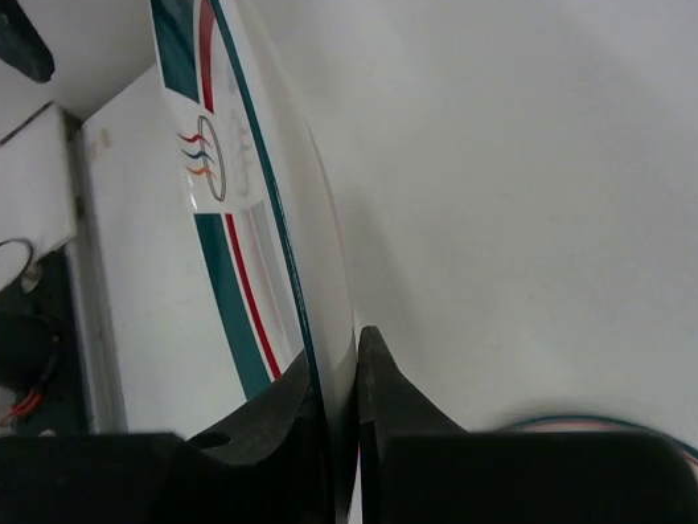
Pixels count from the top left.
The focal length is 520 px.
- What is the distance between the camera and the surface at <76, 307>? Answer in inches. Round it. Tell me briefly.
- From the lens, the surface at <76, 307> is about 18in away.
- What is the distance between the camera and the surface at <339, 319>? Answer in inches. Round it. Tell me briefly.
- From the lens, the surface at <339, 319> is about 4in away.
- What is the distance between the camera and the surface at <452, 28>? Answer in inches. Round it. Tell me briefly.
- From the lens, the surface at <452, 28> is about 14in away.
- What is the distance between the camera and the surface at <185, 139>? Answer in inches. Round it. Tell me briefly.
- From the lens, the surface at <185, 139> is about 9in away.
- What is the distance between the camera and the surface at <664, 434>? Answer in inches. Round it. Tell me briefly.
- From the lens, the surface at <664, 434> is about 9in away.
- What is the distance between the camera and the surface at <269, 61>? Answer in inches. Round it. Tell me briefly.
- From the lens, the surface at <269, 61> is about 5in away.
